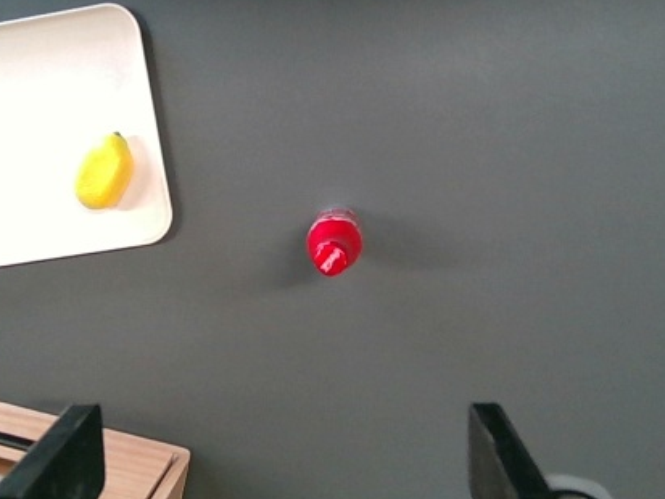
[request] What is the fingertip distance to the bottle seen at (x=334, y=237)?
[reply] Estimated at 40.7 cm.
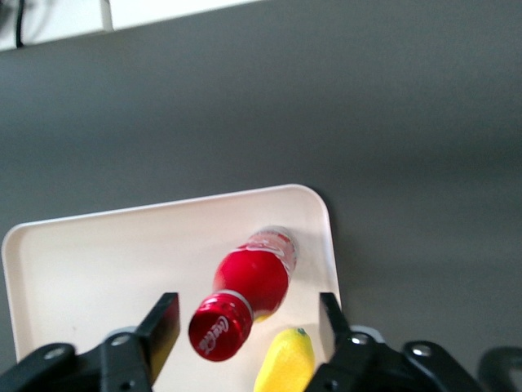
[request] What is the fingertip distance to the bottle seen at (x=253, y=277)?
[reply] Estimated at 2.2 cm.
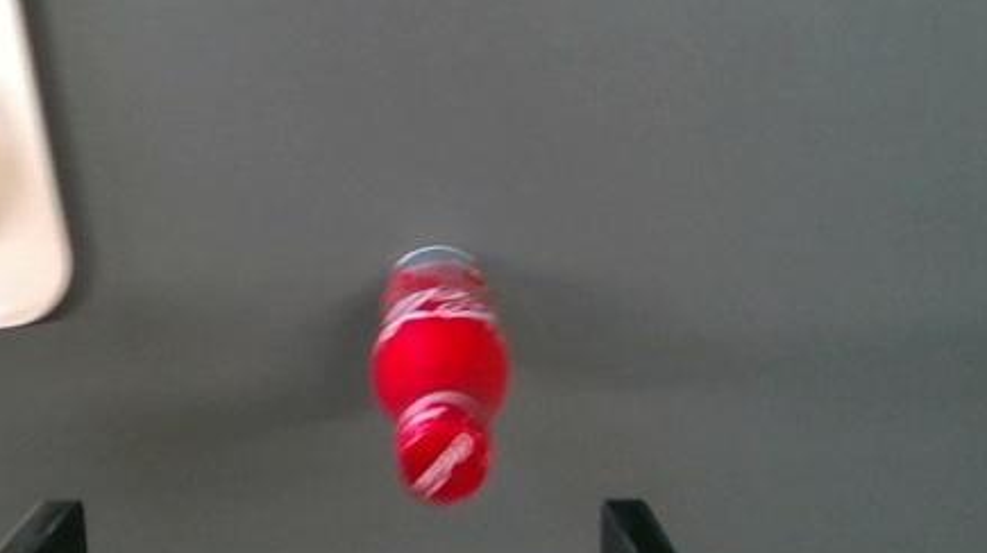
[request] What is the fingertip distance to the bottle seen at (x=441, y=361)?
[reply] Estimated at 13.8 cm.
